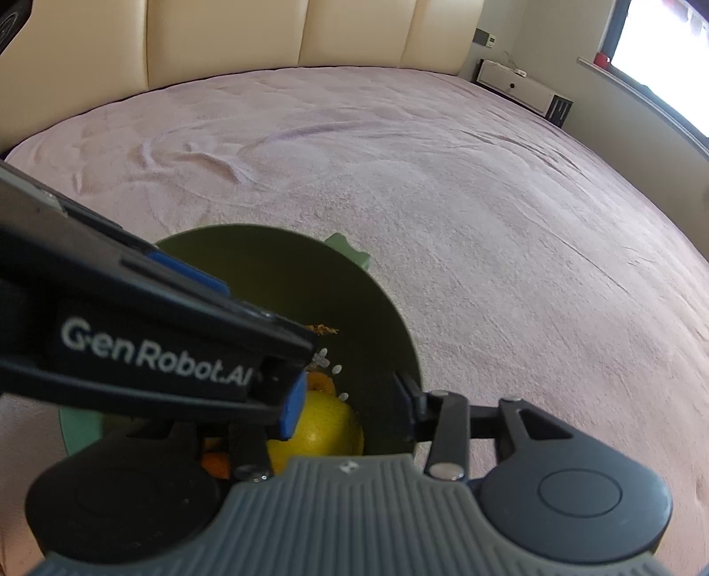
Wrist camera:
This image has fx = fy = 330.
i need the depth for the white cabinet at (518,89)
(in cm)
133.7 cm
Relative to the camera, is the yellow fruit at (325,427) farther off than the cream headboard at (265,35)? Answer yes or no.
no
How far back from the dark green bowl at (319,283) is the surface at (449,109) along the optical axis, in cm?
57.1 cm
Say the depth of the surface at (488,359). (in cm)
26.9 cm
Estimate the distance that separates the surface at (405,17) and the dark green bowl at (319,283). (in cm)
124.3 cm
